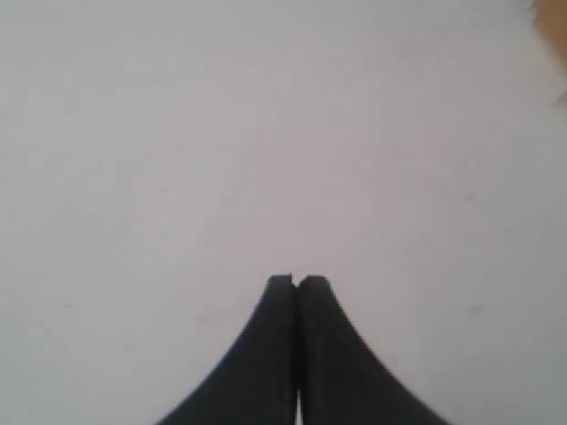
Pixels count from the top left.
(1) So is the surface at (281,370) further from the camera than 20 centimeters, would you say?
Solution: No
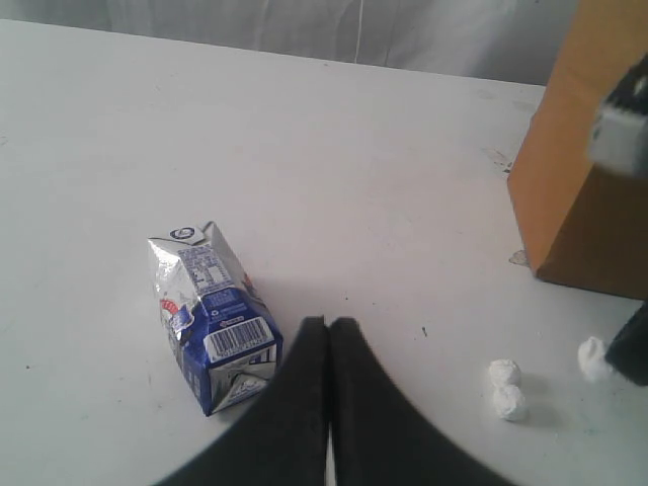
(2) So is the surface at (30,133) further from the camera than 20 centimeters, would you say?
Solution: Yes
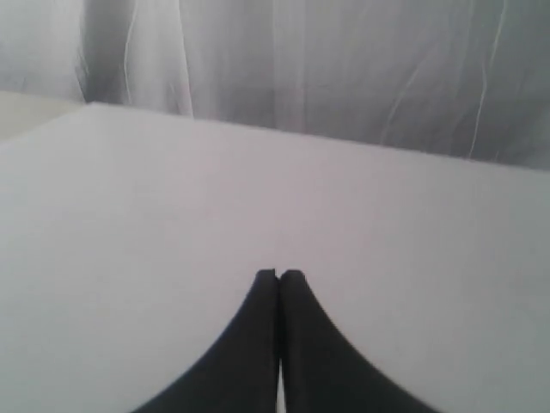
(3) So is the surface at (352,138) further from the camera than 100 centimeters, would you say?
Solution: No
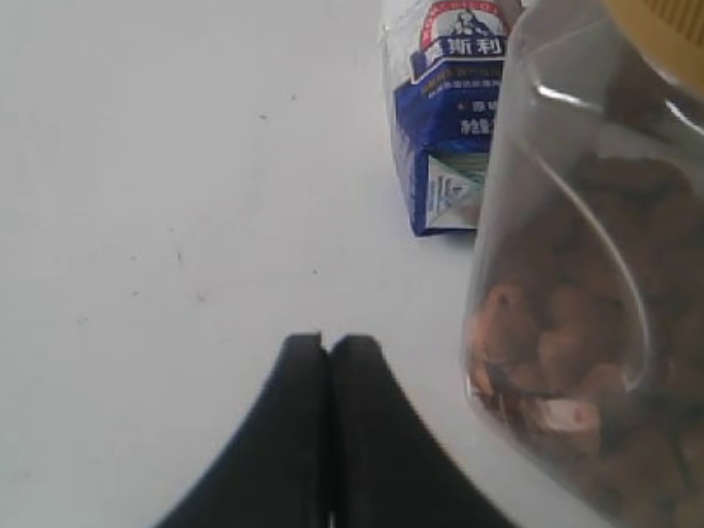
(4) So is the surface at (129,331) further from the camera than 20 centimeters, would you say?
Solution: Yes
